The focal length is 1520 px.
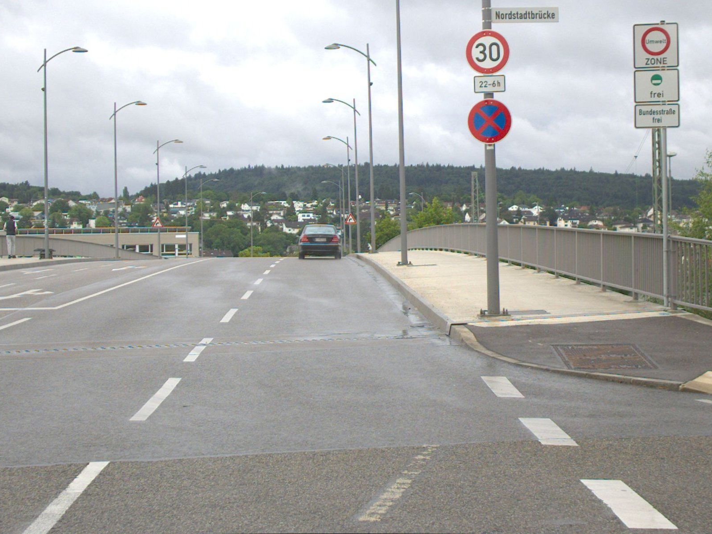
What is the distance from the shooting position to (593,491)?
9141 millimetres

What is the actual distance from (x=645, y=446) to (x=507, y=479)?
196 centimetres

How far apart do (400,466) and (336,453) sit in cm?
63

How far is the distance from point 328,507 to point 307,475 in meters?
1.06

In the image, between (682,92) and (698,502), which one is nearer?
(698,502)

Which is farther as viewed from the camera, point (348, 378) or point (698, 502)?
point (348, 378)

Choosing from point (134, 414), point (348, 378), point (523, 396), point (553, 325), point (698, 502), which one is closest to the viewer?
point (698, 502)

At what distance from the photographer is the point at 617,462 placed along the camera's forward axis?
10.3 metres

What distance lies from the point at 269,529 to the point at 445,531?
0.92m

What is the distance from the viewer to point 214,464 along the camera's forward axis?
10.1 metres

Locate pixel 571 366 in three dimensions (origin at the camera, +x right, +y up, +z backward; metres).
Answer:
(2.31, -1.06, -16.35)

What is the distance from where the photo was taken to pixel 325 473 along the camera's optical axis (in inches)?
384

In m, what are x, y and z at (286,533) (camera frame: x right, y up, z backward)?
(-0.36, -1.35, -7.77)

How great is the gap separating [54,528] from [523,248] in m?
29.5

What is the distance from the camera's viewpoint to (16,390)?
45.8 ft

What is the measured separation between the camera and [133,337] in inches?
793

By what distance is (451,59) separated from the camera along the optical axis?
65.9 feet

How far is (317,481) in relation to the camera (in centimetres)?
933

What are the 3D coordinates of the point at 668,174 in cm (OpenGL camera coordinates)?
(1552, 456, -7591)

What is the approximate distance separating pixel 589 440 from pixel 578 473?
1553 millimetres

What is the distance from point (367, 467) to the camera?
32.7 ft

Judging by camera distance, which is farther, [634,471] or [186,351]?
[186,351]

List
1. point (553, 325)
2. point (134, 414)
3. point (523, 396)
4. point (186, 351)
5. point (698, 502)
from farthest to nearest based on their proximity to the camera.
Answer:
point (553, 325)
point (186, 351)
point (523, 396)
point (134, 414)
point (698, 502)
